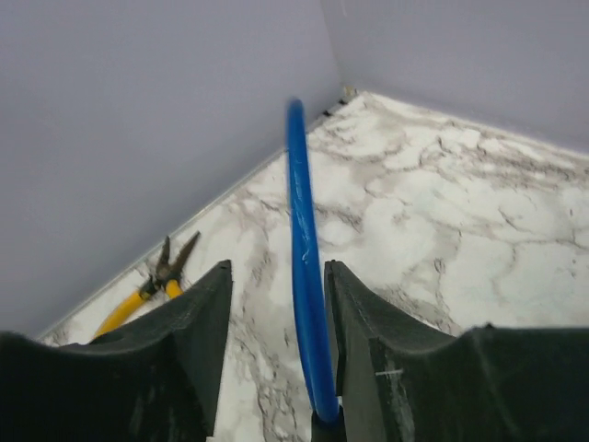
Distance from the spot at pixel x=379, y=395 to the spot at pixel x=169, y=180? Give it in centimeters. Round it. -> Roughly 44 centimeters.
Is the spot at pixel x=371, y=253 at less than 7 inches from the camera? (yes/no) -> no
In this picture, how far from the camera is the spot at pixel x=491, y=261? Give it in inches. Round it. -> Estimated at 11 inches.
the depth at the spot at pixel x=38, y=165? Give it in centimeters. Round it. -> I'd estimate 37 centimeters.
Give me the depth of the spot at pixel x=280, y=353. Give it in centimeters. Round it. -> 29 centimeters.
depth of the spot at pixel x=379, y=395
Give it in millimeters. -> Roughly 65 millimeters from the viewpoint.
